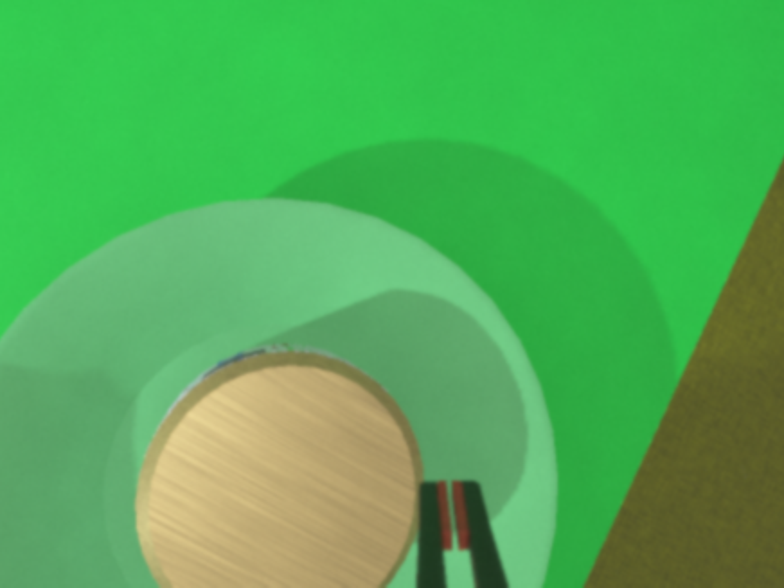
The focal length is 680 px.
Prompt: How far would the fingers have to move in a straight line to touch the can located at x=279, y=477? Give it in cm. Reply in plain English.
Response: Straight-line range from the fingertips to the can located at x=279, y=477: 7.0 cm.

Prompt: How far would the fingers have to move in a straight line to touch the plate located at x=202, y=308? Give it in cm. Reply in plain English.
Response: Straight-line range from the fingertips to the plate located at x=202, y=308: 11.4 cm.

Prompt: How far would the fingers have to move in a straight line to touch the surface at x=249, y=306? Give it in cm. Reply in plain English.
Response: Straight-line range from the fingertips to the surface at x=249, y=306: 10.8 cm.

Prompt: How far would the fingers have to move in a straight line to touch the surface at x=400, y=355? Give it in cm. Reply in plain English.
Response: Straight-line range from the fingertips to the surface at x=400, y=355: 9.4 cm.

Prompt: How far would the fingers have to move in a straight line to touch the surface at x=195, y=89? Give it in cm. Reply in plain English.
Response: Straight-line range from the fingertips to the surface at x=195, y=89: 16.3 cm.

